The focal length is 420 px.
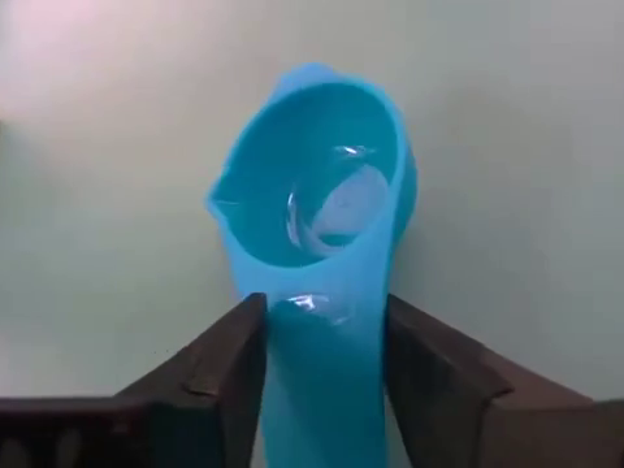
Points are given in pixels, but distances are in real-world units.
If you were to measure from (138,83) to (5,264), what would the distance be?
9.6 centimetres

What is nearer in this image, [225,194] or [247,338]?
[247,338]

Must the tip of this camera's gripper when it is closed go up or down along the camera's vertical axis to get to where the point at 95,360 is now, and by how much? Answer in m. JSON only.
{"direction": "down", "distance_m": 0.020}

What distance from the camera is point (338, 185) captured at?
0.410 feet

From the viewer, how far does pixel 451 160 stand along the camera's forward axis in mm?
140

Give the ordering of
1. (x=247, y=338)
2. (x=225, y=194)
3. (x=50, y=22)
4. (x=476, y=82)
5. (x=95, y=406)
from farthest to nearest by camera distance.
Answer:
(x=50, y=22)
(x=476, y=82)
(x=225, y=194)
(x=247, y=338)
(x=95, y=406)

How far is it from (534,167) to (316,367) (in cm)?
9.3

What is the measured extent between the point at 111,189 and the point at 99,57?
8.8 cm

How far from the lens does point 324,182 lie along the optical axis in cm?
12.5

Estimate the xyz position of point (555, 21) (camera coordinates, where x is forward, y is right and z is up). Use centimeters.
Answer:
(16.1, 9.0, 7.9)

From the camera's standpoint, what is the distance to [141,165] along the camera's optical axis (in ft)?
0.54

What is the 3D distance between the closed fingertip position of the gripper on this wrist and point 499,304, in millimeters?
48

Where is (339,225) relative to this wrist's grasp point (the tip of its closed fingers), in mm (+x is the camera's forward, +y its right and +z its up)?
(12, 5, 23)

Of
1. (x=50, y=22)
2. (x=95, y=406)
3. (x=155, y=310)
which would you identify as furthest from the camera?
(x=50, y=22)

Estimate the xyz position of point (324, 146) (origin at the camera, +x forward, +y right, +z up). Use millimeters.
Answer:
(123, 3, 25)

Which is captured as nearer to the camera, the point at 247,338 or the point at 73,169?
the point at 247,338

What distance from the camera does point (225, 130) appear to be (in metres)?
0.17

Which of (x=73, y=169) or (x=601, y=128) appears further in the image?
(x=73, y=169)

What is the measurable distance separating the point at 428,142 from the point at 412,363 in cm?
8.6

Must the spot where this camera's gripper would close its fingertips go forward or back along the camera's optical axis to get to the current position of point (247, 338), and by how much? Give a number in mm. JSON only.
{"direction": "back", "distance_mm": 32}

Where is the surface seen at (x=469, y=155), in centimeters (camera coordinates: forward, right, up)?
(14.0, 5.1, 2.5)

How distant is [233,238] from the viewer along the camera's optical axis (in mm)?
104

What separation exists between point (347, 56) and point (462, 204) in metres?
0.08

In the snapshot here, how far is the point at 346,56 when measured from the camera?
0.17 meters

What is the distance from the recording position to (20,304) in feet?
0.47

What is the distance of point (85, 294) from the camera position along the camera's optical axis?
5.52 inches

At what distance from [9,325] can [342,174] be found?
0.413 ft
